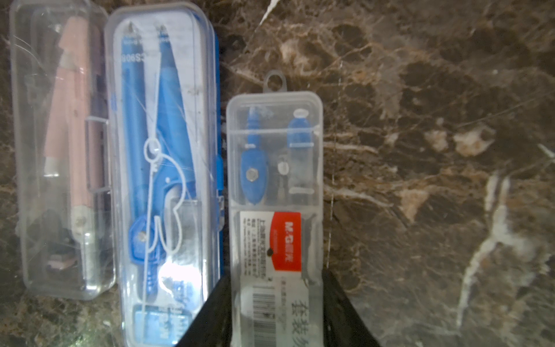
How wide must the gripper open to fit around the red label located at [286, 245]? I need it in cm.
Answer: 1.3 centimetres
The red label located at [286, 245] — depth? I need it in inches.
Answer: 3.2 inches
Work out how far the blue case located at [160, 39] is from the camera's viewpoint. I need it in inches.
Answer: 3.4 inches
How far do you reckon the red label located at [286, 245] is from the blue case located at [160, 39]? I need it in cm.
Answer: 10.1 centimetres
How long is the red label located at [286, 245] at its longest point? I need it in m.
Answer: 0.023 metres
